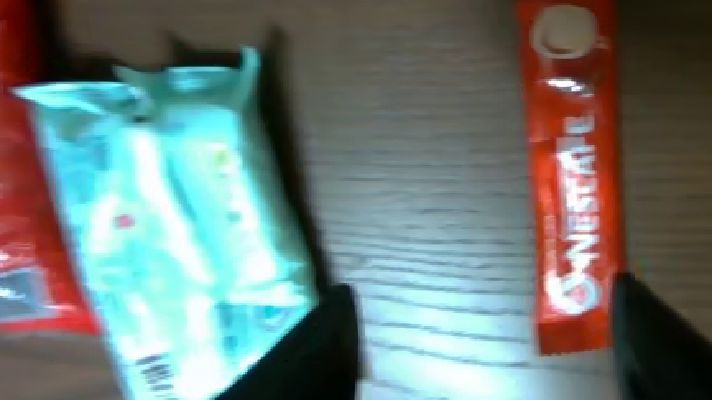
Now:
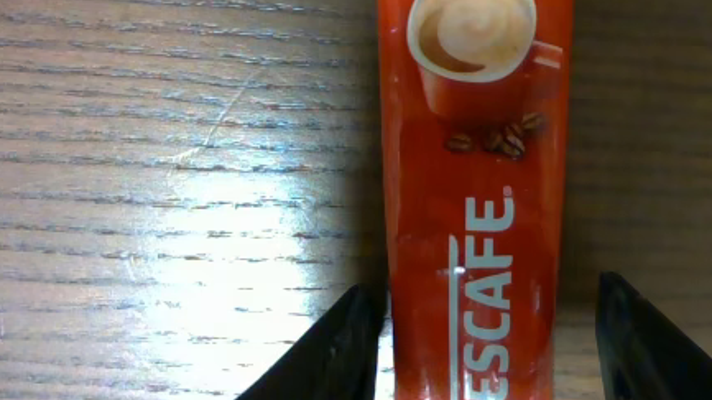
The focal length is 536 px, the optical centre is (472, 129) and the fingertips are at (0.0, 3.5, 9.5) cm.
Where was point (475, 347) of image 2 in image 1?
[576, 196]
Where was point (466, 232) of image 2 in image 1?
[568, 135]
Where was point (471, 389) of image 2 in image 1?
[574, 223]
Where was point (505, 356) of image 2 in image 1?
[595, 203]
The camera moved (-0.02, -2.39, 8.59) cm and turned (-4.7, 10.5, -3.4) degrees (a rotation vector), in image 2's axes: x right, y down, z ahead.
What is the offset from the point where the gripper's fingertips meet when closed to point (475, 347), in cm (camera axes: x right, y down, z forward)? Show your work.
Match in image 1: (576, 196)
Lens distortion: small
Corrected for the turn = (576, 196) rotated by (4.7, -10.5, 3.4) degrees = (473, 154)
Shift in y = 154 − 347 = -193 px
Pixels from centre = 154 − 129 = 25 px
Depth = (focal length × move down − pixels from centre × move ahead) ÷ shift = (536 × (-2.39) − 25 × 8.59) ÷ (-193) = (-1281.04 − 214.75) ÷ (-193) = -1495.79 ÷ (-193) = 7.8 cm
Right of the camera = (x − centre x) × depth ÷ focal length = (475 − 472) × 7.8 ÷ 536 = 0.0 cm
Down from the camera = (y − centre y) × depth ÷ focal length = (347 − 129) × 7.8 ÷ 536 = 3.2 cm
From the fingertips = (right, down, depth) − fingertips = (0.0, 3.2, 7.8) − (0.0, 3.5, 9.5) = (0.0, -0.3, -1.7) cm
Between the fingers? yes
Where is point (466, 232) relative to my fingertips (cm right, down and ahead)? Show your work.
Match in image 1: (568, 135)
Lens distortion: small
Corrected for the turn = (568, 135) rotated by (4.7, -10.5, 3.4) degrees = (470, 94)
Shift in y = 94 − 232 = -138 px
Pixels from centre = 94 − 129 = -35 px
Depth = (focal length × move down − pixels from centre × move ahead) ÷ shift = (536 × (-2.39) − (-35) × 8.59) ÷ (-138) = (-1281.04 − (-300.65)) ÷ (-138) = -980.39 ÷ (-138) = 7.1 cm
Right of the camera = (x − centre x) × depth ÷ focal length = (466 − 472) × 7.1 ÷ 536 = -0.1 cm
Down from the camera = (y − centre y) × depth ÷ focal length = (232 − 129) × 7.1 ÷ 536 = 1.4 cm
From the fingertips = (right, down, depth) − fingertips = (-0.1, 1.4, 7.1) − (0.0, 3.5, 9.5) = (-0.1, -2.1, -2.4) cm
Between the fingers? no
